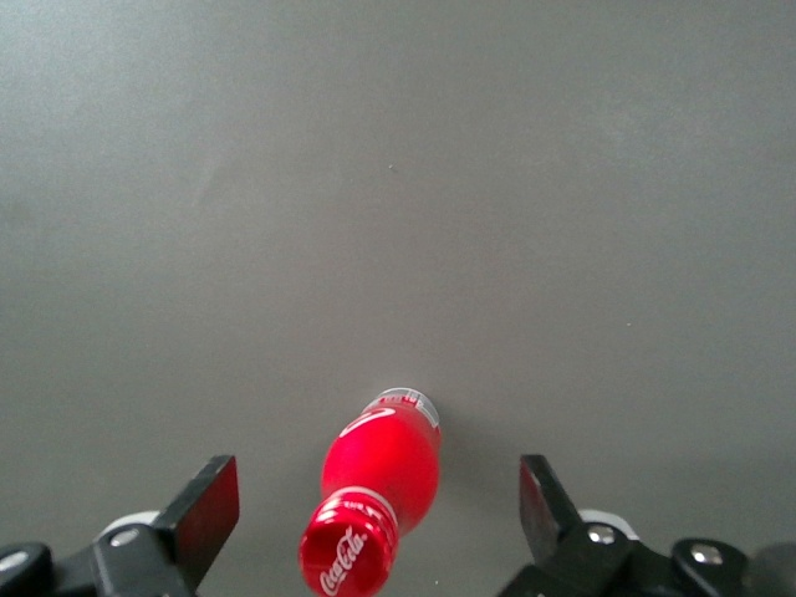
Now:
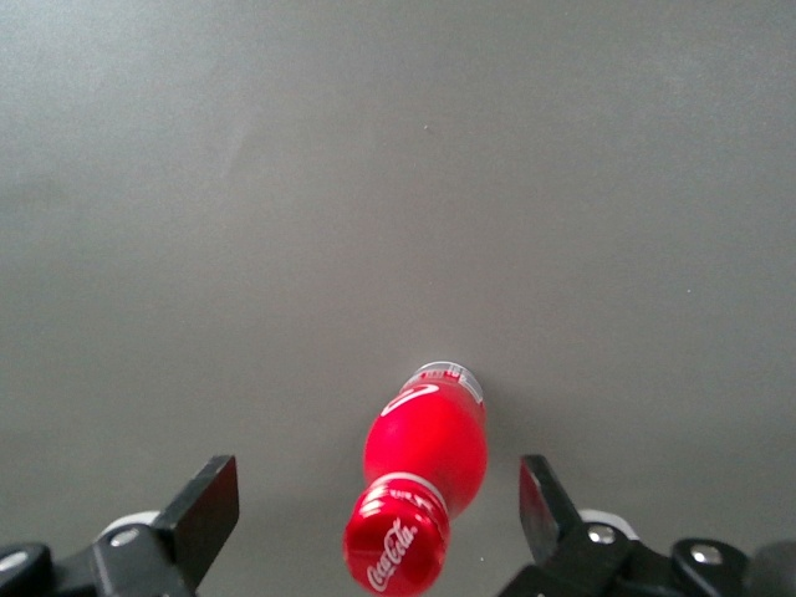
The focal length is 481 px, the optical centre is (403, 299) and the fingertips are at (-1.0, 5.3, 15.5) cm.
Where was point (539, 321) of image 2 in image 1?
[493, 350]
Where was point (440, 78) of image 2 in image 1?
[405, 123]
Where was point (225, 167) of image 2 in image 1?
[197, 196]
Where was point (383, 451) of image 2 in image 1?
[340, 468]
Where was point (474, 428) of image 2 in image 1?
[427, 449]
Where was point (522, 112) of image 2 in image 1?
[480, 156]
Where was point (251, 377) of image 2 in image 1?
[214, 401]
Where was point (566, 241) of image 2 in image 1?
[519, 276]
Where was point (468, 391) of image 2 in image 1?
[424, 415]
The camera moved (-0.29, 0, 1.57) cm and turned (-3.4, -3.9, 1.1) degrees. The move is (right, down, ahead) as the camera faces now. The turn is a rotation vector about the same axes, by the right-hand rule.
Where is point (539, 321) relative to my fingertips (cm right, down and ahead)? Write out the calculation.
Same point in image 1: (493, 350)
Lens distortion: small
Without the rotation = (493, 350) rotated by (3.4, 3.9, -1.1) degrees = (528, 320)
Shift in x = 528 - 539 = -11 px
Pixels from centre = 528 - 403 = 125 px
Depth = (focal length * move right - pixels from centre * move ahead) / shift = (481 * (-0.29) - 125 * 1.57) / (-11) = (-139.49 - 196.25) / (-11) = -335.74 / (-11) = 30.5 cm
Right of the camera = (x - centre x) * depth / focal length = (539 - 403) * 30.5 / 481 = 8.6 cm
Down from the camera = (y - centre y) * depth / focal length = (321 - 299) * 30.5 / 481 = 1.4 cm
From the fingertips = (right, down, depth) - fingertips = (8.6, 1.4, 30.5) - (-1.0, 5.3, 15.5) = (9.6, -3.9, 15.0) cm
Between the fingers? no
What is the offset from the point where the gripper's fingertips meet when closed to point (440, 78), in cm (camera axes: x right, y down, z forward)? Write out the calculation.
Same point in image 1: (405, 123)
Lens distortion: small
Without the rotation = (405, 123) rotated by (3.4, 3.9, -1.1) degrees = (434, 89)
Shift in y = 89 - 78 = 11 px
Pixels from centre = 89 - 299 = -210 px
Depth = (focal length * move down - pixels from centre * move ahead) / shift = (481 * 0 - (-210) * 1.57) / 11 = (0 - (-329.7)) / 11 = 329.7 / 11 = 30.0 cm
Right of the camera = (x - centre x) * depth / focal length = (440 - 403) * 30.0 / 481 = 2.3 cm
Down from the camera = (y - centre y) * depth / focal length = (78 - 299) * 30.0 / 481 = -13.8 cm
From the fingertips = (right, down, depth) - fingertips = (2.3, -13.8, 30.0) - (-1.0, 5.3, 15.5) = (3.3, -19.1, 14.5) cm
Between the fingers? no
